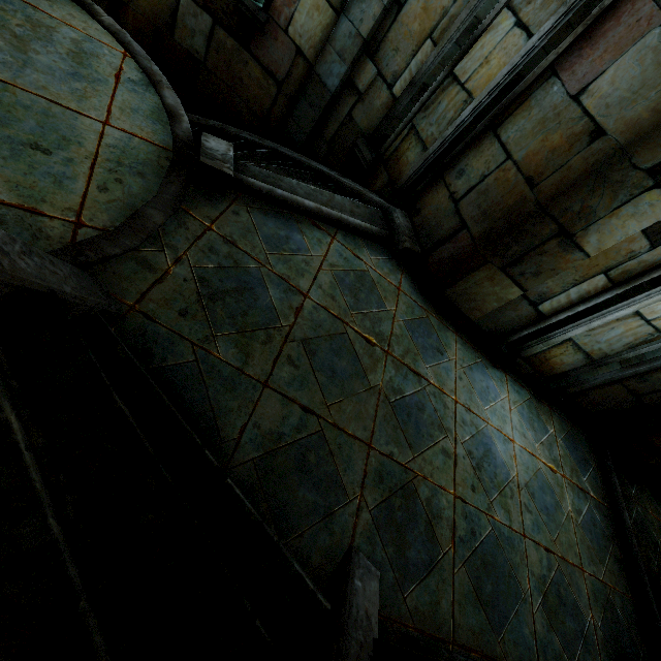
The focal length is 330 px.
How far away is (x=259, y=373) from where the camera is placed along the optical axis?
7.44 ft

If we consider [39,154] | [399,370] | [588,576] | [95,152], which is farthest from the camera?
[588,576]

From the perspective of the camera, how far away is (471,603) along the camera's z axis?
240cm

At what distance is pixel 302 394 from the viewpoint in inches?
93.9

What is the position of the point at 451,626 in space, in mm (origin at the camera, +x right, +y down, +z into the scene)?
(818, 1995, 2229)

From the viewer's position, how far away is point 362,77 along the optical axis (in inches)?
176

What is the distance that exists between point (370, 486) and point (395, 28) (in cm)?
510

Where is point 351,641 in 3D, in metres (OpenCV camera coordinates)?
(0.10, 1.48, 1.57)

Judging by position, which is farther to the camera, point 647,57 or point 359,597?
point 647,57

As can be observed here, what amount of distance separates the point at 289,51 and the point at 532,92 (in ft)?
11.8

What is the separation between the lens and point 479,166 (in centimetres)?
345

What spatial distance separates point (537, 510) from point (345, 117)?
5474 mm

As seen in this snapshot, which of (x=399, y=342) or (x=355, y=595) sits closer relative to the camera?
(x=355, y=595)

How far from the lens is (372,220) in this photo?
397 centimetres

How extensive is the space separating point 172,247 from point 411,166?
10.5 ft

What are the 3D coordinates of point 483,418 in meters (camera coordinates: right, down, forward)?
(1.64, 0.94, 3.53)

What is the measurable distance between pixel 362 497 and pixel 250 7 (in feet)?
20.6

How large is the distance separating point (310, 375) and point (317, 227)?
1.65 meters

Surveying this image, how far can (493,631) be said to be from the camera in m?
2.40

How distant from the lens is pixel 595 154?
2639 millimetres

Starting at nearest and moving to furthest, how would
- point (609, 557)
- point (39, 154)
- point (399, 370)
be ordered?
point (39, 154) < point (399, 370) < point (609, 557)

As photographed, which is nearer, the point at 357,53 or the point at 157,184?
the point at 157,184

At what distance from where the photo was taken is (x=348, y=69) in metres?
4.50
